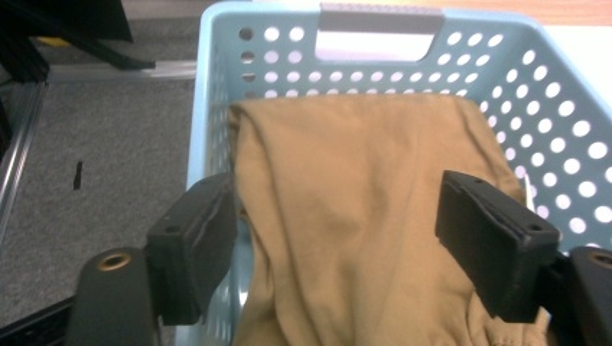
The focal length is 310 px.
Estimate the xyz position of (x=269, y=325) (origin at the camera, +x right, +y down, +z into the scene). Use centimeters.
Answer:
(-1.8, 7.4, 15.1)

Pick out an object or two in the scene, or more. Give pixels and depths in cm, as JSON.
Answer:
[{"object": "tan garment", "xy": [347, 216], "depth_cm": 17.3}, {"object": "basket", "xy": [570, 130], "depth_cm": 17.9}]

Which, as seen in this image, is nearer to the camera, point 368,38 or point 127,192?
point 368,38

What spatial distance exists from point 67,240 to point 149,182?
0.228 metres

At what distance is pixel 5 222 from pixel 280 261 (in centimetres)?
94.9

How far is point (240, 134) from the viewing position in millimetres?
191

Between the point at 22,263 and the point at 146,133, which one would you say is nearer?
the point at 22,263

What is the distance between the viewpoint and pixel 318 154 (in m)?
0.189

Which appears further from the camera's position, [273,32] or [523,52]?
[523,52]

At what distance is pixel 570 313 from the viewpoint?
61mm

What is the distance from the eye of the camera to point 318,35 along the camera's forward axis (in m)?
0.204

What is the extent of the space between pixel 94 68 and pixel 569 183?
1.264 metres

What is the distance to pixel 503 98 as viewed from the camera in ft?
0.735

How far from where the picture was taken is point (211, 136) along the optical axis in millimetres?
138

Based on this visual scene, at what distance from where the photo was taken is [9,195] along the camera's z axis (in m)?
0.793

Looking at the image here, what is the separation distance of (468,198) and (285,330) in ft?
0.345

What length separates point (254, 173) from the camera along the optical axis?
0.177 meters

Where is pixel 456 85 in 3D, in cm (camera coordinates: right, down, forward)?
(11.5, -6.7, 23.9)
